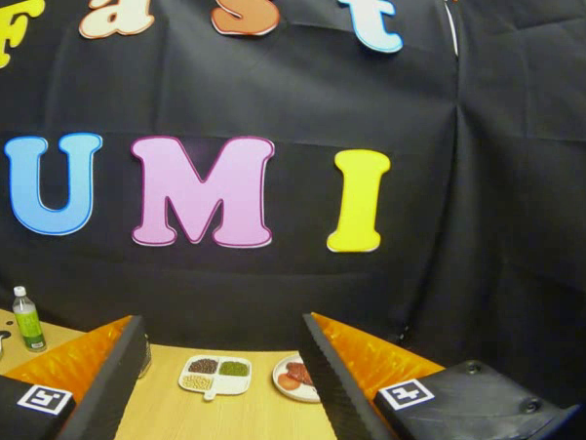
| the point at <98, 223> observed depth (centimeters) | 74 |
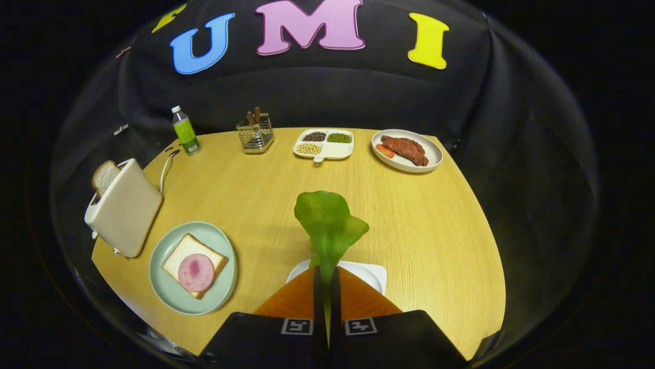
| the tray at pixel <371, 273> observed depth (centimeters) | 23 |
